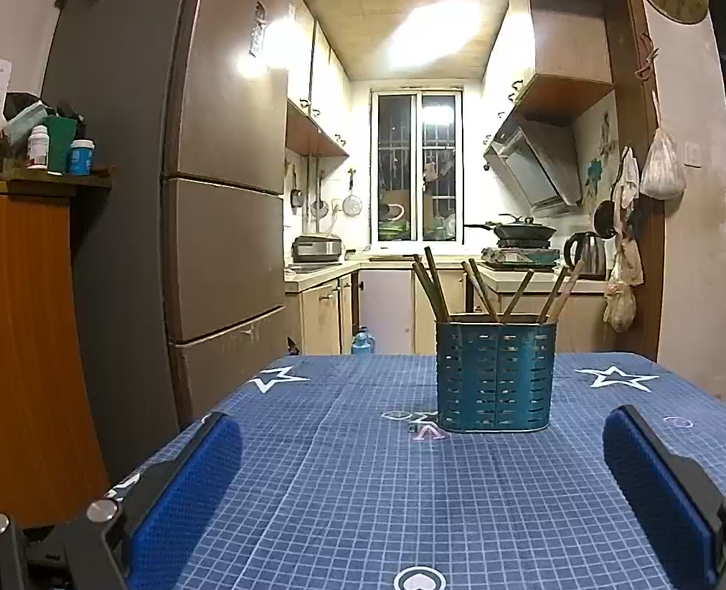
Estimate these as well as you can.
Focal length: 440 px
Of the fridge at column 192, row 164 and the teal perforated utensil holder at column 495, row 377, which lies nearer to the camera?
The teal perforated utensil holder
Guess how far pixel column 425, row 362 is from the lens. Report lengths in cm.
86.4 centimeters
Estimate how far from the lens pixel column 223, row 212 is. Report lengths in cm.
102.5 centimeters
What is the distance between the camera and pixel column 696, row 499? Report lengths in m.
0.061 meters
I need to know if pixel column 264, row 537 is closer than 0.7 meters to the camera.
Yes
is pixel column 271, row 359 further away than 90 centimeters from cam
Yes
